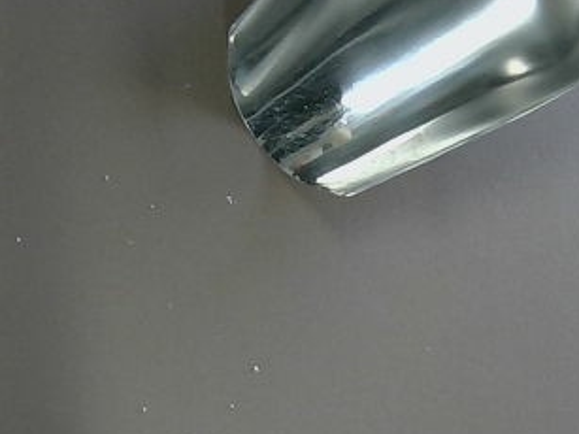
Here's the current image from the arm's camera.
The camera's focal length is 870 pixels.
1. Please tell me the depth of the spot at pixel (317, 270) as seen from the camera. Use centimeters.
32.2cm
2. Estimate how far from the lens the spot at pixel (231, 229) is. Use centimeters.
32.0cm
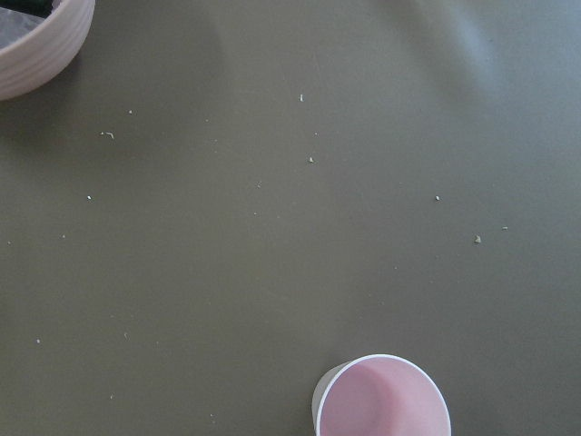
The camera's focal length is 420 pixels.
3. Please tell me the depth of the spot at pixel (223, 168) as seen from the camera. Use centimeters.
34.8cm
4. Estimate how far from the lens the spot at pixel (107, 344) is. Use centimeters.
30.2cm
